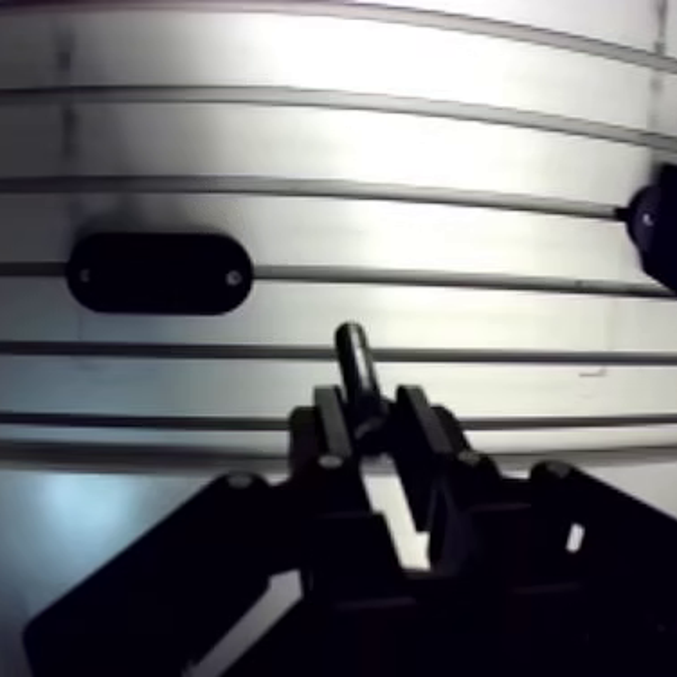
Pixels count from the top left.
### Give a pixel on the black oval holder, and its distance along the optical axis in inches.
(159, 272), 14.5 in

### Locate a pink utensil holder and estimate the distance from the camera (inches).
I don't see the pink utensil holder anywhere in the frame.

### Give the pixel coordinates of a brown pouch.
I don't see the brown pouch anywhere in the frame.

